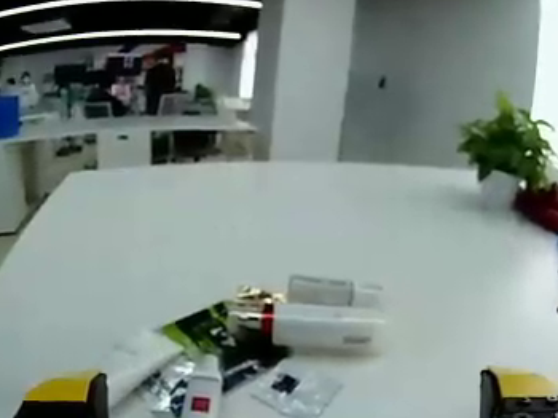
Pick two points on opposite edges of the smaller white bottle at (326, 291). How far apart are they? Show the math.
True size ~ 12.0 cm
Endpoints: (289, 288), (381, 296)
Size in pixels = sqrt((381 - 289)**2 + (296 - 288)**2) = 92 px
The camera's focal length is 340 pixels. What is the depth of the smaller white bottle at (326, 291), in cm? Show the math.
Depth = focal length * true size / size in pixels = 340 * 12.0 / 92 = 44.3 cm
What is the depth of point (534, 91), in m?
1.75
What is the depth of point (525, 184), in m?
0.93
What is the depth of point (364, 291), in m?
0.42
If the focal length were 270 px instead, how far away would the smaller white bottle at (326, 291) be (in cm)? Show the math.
Depth = focal length * true size / size in pixels = 270 * 12.0 / 92 = 35.2 cm
